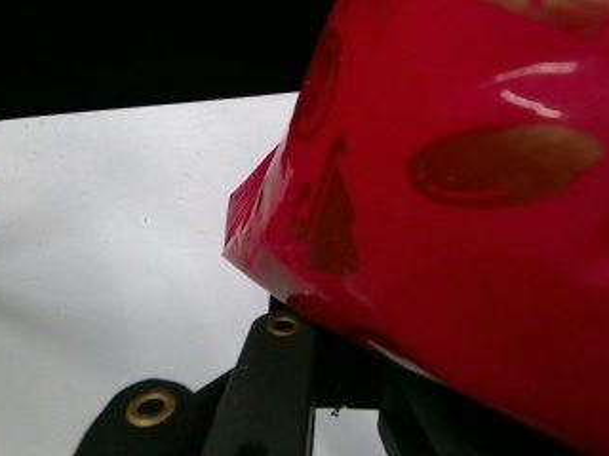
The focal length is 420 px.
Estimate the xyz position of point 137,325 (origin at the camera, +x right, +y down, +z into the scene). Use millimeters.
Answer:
(-84, 49, 204)

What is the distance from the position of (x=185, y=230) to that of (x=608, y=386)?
24.3 centimetres

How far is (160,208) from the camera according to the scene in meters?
0.28

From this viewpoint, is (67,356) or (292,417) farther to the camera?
(67,356)

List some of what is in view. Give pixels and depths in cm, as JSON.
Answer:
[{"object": "white sheet", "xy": [103, 265], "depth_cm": 23.1}, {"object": "red bag", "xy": [512, 228], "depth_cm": 4.6}]

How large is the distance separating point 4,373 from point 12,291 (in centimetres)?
5.0

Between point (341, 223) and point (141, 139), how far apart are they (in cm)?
31.9

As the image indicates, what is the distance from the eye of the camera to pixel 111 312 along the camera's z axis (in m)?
0.21

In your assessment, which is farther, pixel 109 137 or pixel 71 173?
pixel 109 137

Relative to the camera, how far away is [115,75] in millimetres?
483

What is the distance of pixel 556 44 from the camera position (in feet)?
0.14

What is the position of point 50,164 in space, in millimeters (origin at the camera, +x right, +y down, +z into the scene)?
(-187, -47, 295)

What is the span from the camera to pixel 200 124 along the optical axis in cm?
37.2

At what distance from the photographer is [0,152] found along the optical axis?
0.30m

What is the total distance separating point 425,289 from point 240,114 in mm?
370

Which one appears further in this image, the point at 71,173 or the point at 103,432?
the point at 71,173

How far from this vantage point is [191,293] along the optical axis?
8.87 inches

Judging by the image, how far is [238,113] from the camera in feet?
1.31
